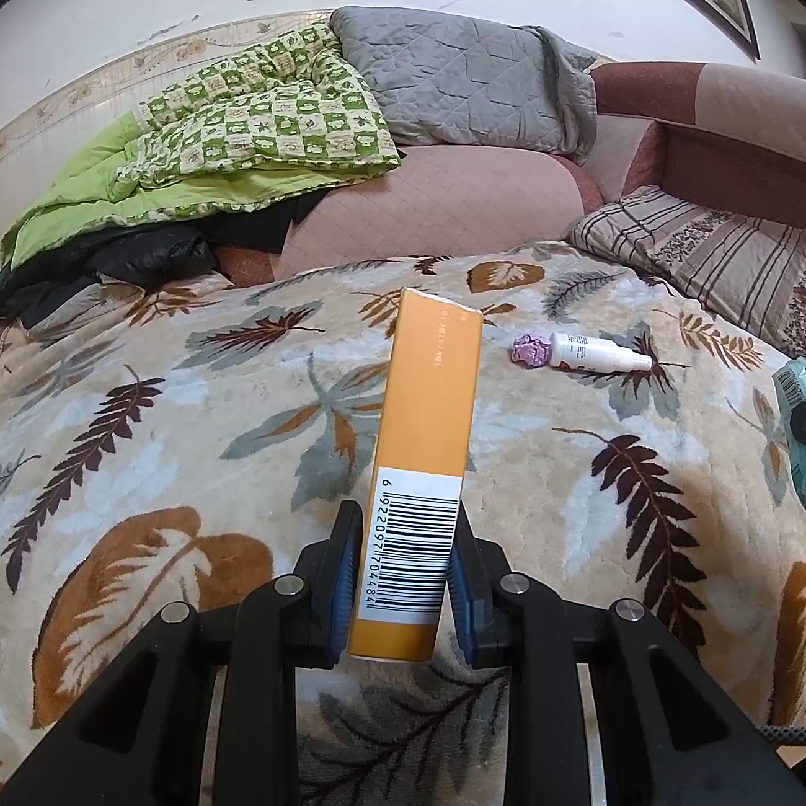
Measure the width of the orange box at (423, 443) from the image. Answer in centimetres. No need to be exact. Return JSON.
Answer: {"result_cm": 2}
Using depth, how far is the orange box at (423, 443) from the white tube at (571, 351) in centimetres? No need to be exact. Return JSON.
Answer: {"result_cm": 25}
